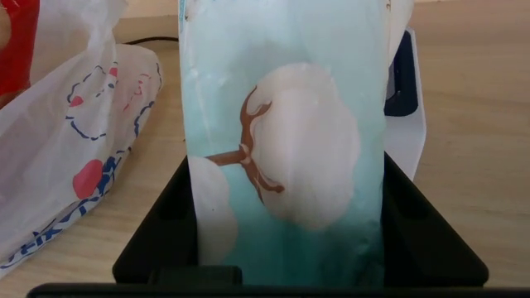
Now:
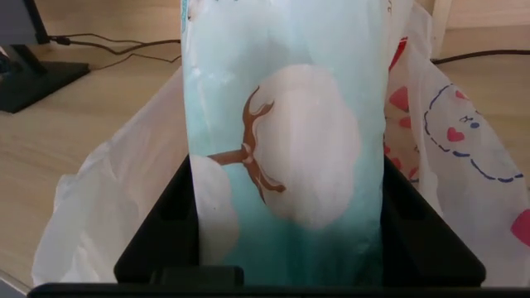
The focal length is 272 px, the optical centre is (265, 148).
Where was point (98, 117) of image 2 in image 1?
out of view
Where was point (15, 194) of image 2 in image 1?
out of view
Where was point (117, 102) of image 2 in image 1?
out of view
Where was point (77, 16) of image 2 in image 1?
out of view
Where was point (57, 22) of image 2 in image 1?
out of view
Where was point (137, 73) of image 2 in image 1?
out of view
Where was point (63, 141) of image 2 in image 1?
out of view
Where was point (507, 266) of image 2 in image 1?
[37, 195]
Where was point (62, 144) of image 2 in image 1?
out of view
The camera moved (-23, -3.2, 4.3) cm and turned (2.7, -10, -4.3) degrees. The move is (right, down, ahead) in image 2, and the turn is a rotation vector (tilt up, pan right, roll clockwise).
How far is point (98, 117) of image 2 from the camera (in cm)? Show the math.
In image 1: out of view, so can't triangulate
Estimated depth ~ 42.3 cm
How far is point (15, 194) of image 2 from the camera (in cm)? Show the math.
In image 1: out of view, so can't triangulate
Estimated depth ~ 31.7 cm
